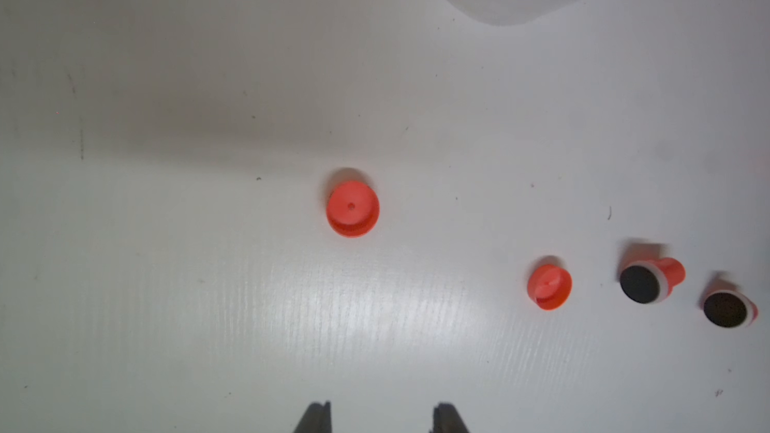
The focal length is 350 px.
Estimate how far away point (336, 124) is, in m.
0.164
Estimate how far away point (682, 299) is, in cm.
25.2
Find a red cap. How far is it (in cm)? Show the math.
Position in the image: (352, 209)
Opposite edges: (352, 180), (352, 237)
Apparent size = 237 - 180 = 57 px
True size ~ 2.7 cm
Distance from the camera = focal length * true size / apparent size = 350 * 2.7 / 57 = 16.6 cm
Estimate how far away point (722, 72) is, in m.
0.209
